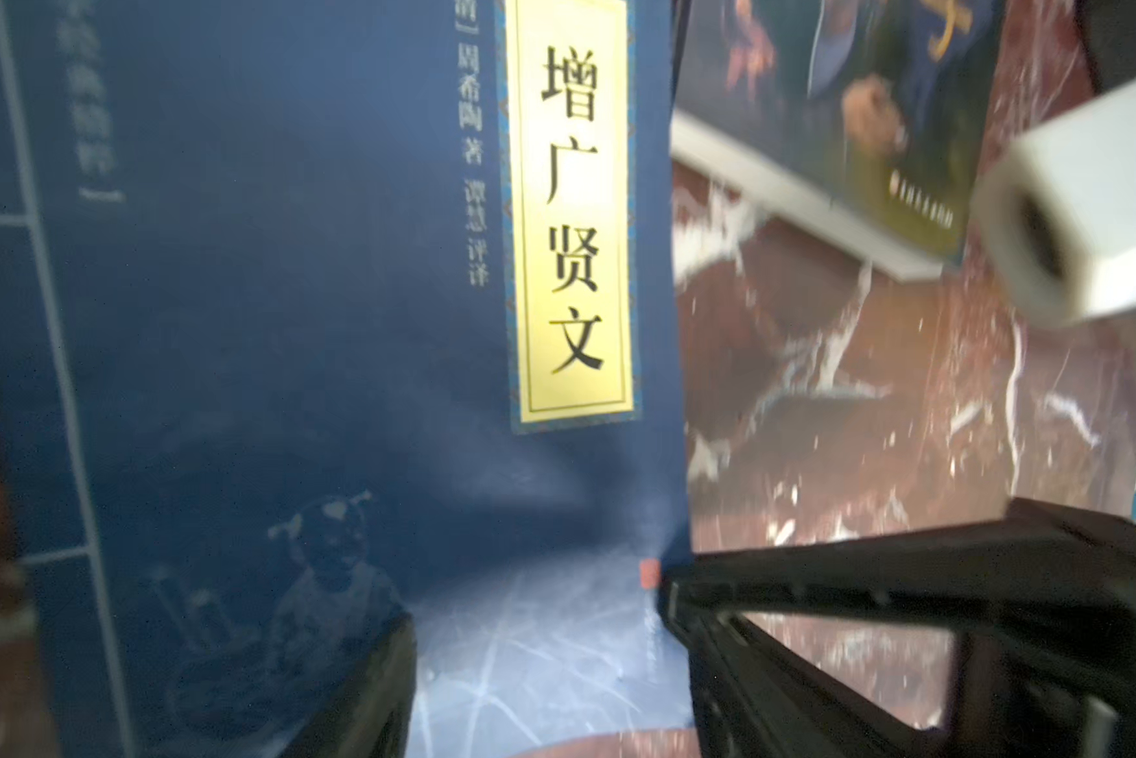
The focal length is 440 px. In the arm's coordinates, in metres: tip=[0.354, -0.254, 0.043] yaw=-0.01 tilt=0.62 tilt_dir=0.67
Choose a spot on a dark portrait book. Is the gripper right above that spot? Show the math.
Dark portrait book: pixel (832, 104)
Going straight down, the gripper lands at: (529, 603)
Error right in the picture: about 0.103 m
Error up in the picture: about 0.127 m
Picture right, in the arm's axes = (cos(yaw), sin(yaw)) = (cos(-0.01), sin(-0.01)) = (1.000, -0.010)
Picture up, in the arm's axes = (-sin(yaw), cos(yaw)) = (0.010, 1.000)
Move = error right * picture right + error up * picture up = 0.103 * (1.000, -0.010) + 0.127 * (0.010, 1.000) = (0.104, 0.126) m
New position = tip + move = (0.354, -0.254) + (0.104, 0.126) = (0.458, -0.128) m
Length of the move = sqrt(0.104^2 + 0.126^2) = 0.163 m
Lined up (within 0.02 m)? 0.163 >= 0.02, so no
